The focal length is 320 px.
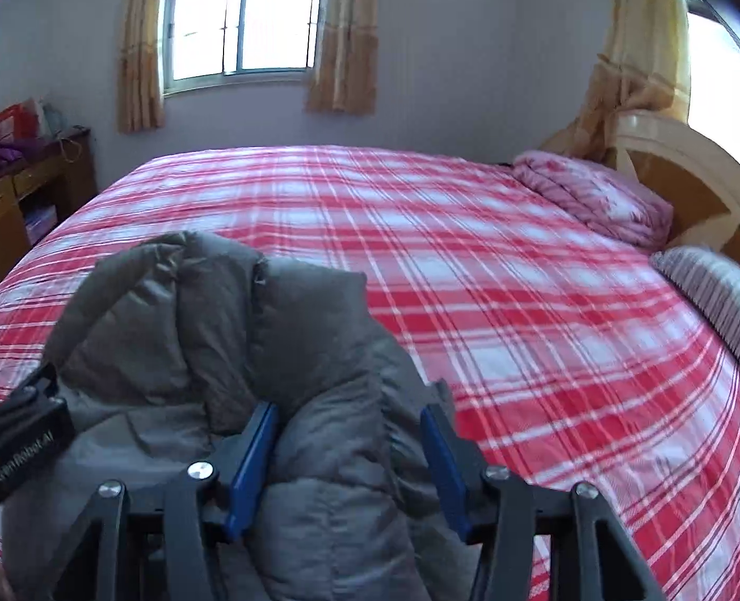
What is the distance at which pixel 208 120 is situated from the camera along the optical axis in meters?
1.577

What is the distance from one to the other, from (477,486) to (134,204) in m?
0.791

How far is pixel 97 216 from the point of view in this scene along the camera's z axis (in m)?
0.513

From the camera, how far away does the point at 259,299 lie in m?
0.139

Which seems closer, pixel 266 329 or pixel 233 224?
pixel 266 329

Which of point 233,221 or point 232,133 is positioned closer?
point 233,221

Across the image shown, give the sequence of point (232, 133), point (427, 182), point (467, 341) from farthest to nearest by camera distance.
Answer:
point (232, 133), point (427, 182), point (467, 341)

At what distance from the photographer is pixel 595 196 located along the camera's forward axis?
2.558 feet

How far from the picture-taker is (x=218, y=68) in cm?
146.2

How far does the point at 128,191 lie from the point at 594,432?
103.1cm

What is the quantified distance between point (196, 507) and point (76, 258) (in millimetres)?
548

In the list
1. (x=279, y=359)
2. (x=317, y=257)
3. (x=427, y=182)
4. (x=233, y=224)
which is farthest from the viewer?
(x=427, y=182)

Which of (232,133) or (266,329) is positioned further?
(232,133)

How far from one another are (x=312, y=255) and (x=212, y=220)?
0.718ft

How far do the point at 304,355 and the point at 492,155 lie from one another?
90.86 inches

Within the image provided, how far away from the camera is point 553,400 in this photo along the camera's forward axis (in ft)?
0.859

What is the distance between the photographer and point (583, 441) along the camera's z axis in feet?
0.735

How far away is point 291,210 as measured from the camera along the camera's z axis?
54.3 cm

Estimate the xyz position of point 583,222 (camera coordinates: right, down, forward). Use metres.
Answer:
(0.655, -0.252, 0.822)

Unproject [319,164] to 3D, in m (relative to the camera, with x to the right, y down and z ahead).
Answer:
(-0.138, -0.393, 0.868)

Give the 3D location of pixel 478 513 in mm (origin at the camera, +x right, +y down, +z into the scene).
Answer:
(27, 49, 62)

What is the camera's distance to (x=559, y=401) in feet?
0.860

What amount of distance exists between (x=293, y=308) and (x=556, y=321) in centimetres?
35.6
